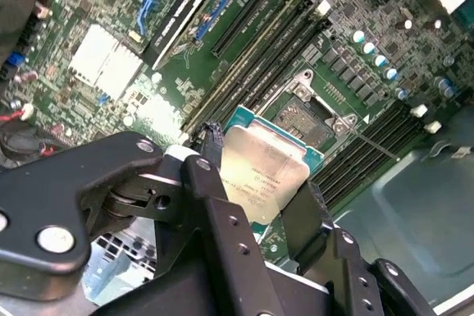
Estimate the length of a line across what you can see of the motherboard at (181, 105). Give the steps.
True span ≈ 39.1 cm
Opposite edges: (8, 105), (462, 105)
Apparent span = 462 - 8 = 454 px
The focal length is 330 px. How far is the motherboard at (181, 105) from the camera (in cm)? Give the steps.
Distance from the camera = focal length * true span / apparent span = 330 * 39.1 / 454 = 28.4 cm
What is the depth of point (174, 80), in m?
0.271
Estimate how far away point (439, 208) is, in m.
0.236
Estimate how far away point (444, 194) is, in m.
0.242
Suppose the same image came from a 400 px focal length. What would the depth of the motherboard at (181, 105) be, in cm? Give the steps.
Distance from the camera = focal length * true span / apparent span = 400 * 39.1 / 454 = 34.4 cm
